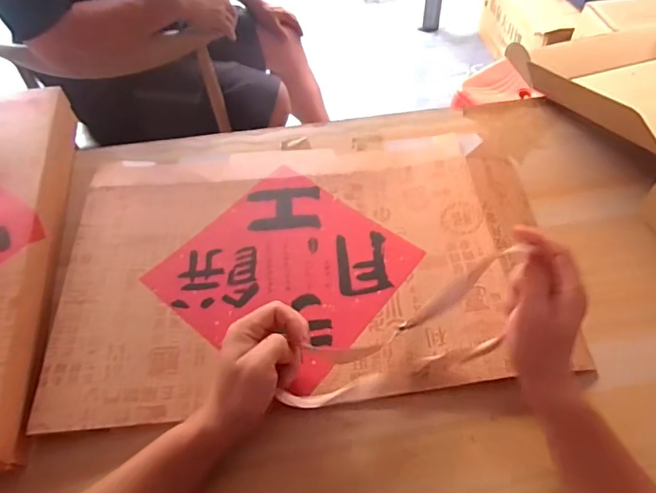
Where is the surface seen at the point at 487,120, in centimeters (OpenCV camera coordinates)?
(24.0, -18.9, 70.4)

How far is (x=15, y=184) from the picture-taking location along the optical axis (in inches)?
23.13

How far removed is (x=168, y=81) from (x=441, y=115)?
2.194ft

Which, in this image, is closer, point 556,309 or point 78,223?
point 556,309

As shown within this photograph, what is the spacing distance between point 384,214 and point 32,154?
43.9 centimetres

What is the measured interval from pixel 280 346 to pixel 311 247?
0.587 ft

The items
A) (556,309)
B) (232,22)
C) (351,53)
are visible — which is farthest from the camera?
(351,53)

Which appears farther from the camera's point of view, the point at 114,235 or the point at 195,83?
the point at 195,83

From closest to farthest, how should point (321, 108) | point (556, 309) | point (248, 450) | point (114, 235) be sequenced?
point (556, 309) → point (248, 450) → point (114, 235) → point (321, 108)

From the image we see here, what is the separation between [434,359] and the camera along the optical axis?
1.601ft

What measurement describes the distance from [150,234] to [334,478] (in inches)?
13.90

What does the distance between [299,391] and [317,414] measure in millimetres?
35

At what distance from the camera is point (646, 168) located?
60.7 cm

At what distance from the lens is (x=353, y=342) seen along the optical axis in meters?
0.521

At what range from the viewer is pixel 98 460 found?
1.589 feet

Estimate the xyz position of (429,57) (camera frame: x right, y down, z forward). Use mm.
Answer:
(465, -862, 2150)

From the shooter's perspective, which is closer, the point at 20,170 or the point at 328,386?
the point at 328,386

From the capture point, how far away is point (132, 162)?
2.199ft

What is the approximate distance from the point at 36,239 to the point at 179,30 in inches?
22.19

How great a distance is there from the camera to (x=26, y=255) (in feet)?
1.736

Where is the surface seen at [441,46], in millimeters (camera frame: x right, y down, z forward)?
(529, -931, 2191)

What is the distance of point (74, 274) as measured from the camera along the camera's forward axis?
56.2cm

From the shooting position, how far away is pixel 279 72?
1393 mm
